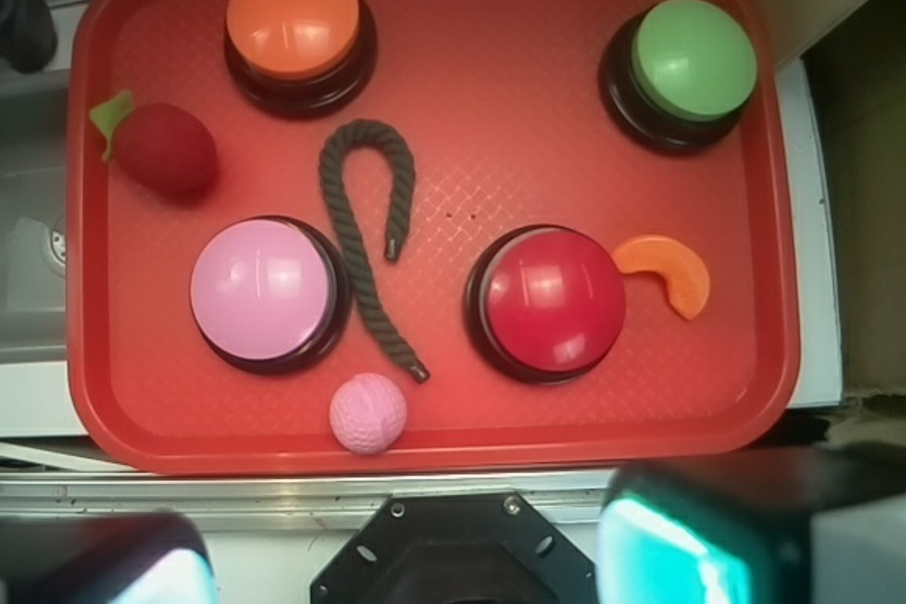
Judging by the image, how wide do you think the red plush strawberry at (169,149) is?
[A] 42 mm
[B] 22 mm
A
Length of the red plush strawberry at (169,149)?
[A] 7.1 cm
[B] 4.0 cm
A
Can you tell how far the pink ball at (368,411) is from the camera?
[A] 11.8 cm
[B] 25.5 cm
B
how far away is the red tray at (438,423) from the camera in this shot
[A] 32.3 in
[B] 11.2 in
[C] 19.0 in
B
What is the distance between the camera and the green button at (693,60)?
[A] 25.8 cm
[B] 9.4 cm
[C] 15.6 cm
A
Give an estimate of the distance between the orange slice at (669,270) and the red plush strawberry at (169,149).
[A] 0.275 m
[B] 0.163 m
A
